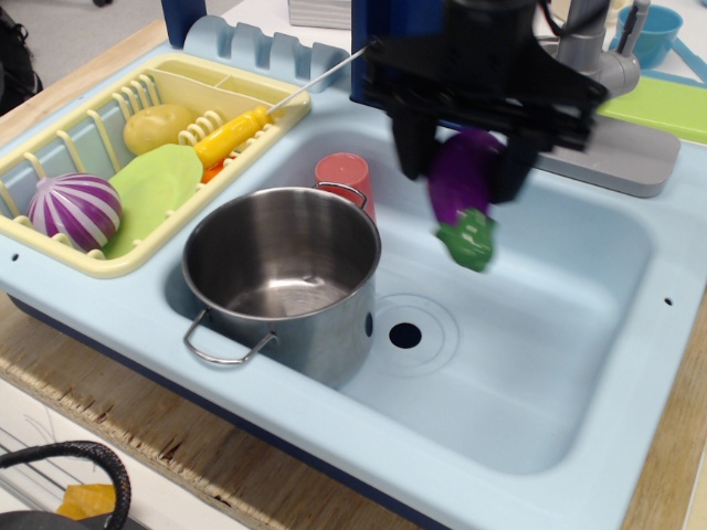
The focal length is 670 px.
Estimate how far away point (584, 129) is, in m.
0.279
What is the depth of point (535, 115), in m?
0.277
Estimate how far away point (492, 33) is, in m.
0.247
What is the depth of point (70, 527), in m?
0.266
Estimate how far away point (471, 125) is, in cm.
29.6
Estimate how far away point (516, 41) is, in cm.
25.0
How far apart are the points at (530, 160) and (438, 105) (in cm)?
4.7
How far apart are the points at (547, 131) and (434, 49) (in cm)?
5.9
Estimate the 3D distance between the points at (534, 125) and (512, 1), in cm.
6.2
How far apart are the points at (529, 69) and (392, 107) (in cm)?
5.9
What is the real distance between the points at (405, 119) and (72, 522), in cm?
21.6
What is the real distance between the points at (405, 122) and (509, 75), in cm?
5.2
